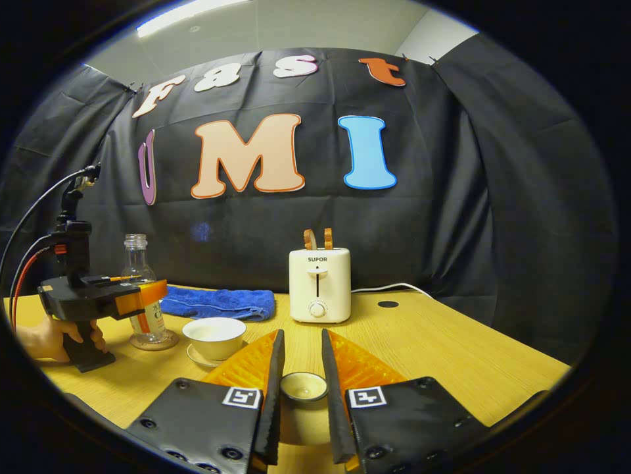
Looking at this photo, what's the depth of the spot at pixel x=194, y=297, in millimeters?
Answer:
roughly 476 mm
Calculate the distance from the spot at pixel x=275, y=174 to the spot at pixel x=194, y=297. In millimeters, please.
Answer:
roughly 474 mm
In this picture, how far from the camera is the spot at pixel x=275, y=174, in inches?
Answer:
roughly 24.4 in
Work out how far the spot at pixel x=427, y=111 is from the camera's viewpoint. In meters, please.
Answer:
roughly 0.594 m
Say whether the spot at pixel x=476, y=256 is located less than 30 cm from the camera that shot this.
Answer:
nope
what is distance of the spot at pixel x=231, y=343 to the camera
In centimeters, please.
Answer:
roughly 21.7 cm
